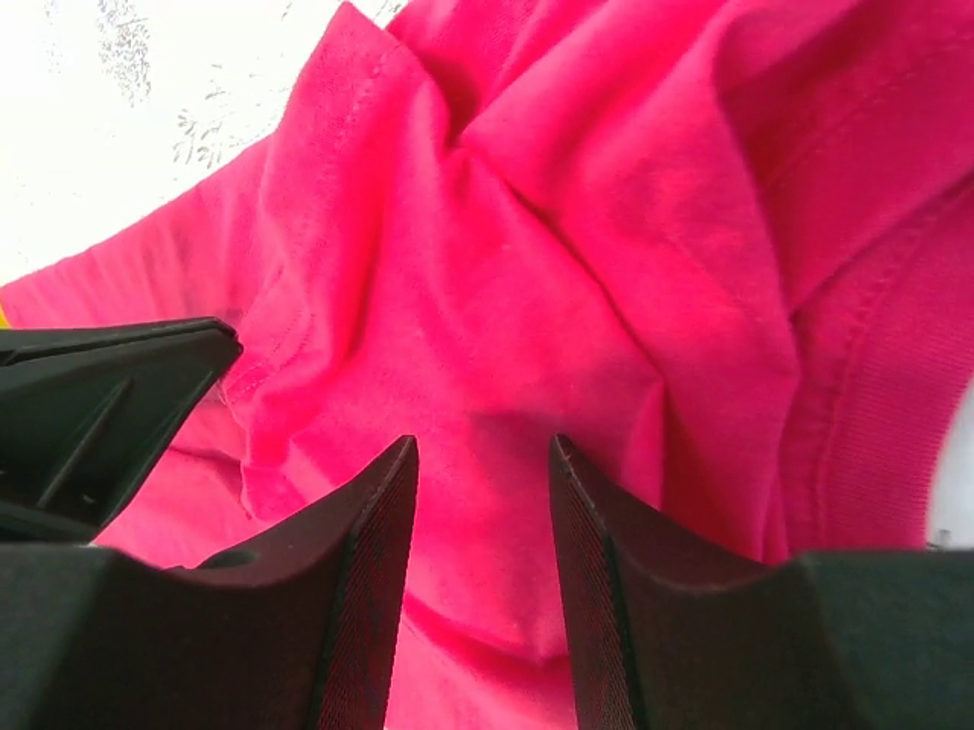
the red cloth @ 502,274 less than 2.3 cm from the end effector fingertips no
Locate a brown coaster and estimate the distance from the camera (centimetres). There isn't a brown coaster in this view.
